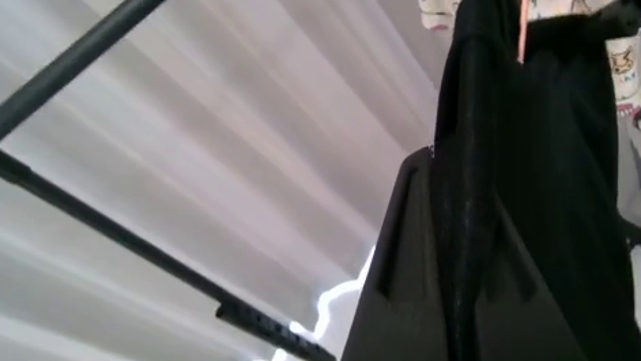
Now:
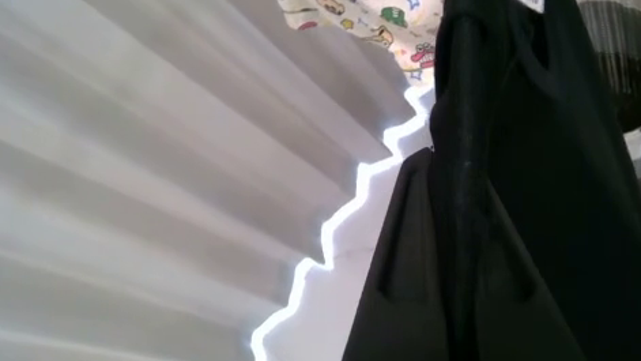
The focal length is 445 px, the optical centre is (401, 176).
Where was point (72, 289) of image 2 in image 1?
[194, 212]
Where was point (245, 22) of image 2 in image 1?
[382, 16]
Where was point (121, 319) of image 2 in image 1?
[224, 248]
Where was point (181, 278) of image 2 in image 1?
[277, 227]
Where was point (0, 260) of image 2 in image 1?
[152, 174]
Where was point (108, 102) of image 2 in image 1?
[257, 64]
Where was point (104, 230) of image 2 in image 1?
[228, 170]
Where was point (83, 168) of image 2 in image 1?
[226, 114]
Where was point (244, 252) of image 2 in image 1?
[333, 219]
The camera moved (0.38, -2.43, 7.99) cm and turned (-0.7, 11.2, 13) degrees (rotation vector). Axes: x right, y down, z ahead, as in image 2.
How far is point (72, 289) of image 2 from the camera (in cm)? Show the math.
Match in image 1: (194, 212)
Lens distortion: too large to triangulate
Estimated depth ≈ 103.0 cm
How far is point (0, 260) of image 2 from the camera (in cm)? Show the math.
Match in image 1: (152, 174)
Lens distortion: too large to triangulate
Estimated depth ≈ 91.8 cm
